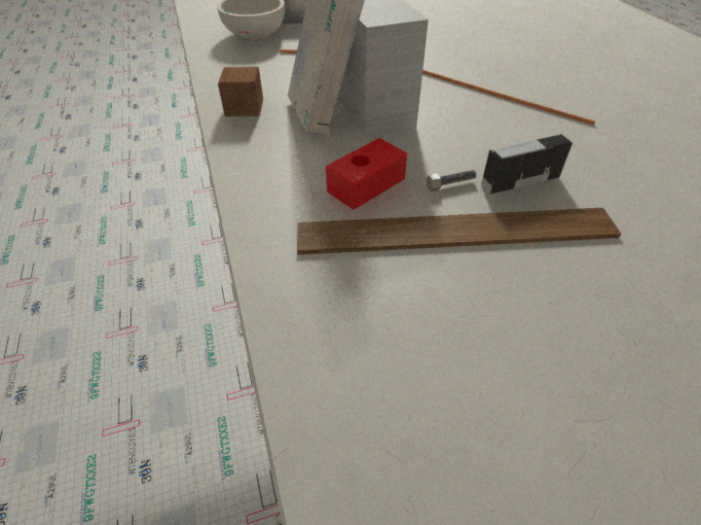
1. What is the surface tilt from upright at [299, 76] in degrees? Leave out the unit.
18
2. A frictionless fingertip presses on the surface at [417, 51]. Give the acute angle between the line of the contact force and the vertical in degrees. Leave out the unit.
90
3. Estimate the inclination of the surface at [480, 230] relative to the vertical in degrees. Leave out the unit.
90
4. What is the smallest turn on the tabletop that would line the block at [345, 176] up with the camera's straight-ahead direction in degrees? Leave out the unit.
47
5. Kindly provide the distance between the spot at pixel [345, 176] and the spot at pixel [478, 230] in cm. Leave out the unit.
11
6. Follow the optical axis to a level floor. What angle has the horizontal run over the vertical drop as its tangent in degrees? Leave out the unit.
44
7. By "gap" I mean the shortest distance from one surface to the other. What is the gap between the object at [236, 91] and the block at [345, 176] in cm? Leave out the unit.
14
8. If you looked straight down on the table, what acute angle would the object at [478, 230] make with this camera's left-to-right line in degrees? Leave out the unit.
4
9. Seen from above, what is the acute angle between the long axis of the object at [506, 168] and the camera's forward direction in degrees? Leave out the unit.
71
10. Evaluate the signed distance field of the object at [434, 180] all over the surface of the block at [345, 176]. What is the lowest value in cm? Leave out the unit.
2
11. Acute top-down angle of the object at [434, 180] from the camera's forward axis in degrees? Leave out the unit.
72
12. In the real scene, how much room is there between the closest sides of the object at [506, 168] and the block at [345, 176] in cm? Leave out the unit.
7
